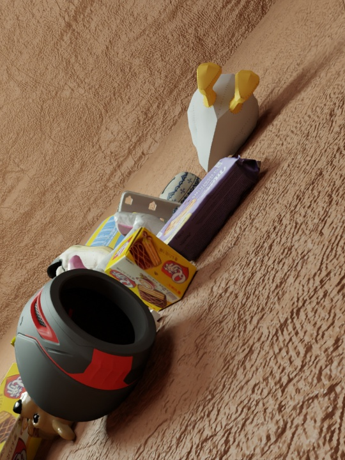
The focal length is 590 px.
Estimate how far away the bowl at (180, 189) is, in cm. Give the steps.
Endpoints: (192, 173), (168, 201)
True size ≈ 7.8 cm
Size in pixels = √((192 - 168)² + (201 - 173)²) = 37 px
Distance from the camera = focal length × true size / size in pixels = 590 × 7.8 / 37 = 124.4 cm
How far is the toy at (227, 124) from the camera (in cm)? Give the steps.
Endpoints: (226, 73), (207, 172)
True size ≈ 20.9 cm
Size in pixels = √((226 - 207)² + (172 - 73)²) = 101 px
Distance from the camera = focal length × true size / size in pixels = 590 × 20.9 / 101 = 122.1 cm
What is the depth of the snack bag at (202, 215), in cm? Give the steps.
Endpoints: (247, 158), (175, 250)
True size ≈ 18.6 cm
Size in pixels = √((247 - 175)² + (250 - 158)²) = 117 px
Distance from the camera = focal length × true size / size in pixels = 590 × 18.6 / 117 = 93.8 cm
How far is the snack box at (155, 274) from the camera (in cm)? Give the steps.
Endpoints: (116, 248), (182, 298)
True size ≈ 12.3 cm
Size in pixels = √((182 - 116)² + (298 - 248)²) = 83 px
Distance from the camera = focal length × true size / size in pixels = 590 × 12.3 / 83 = 87.4 cm
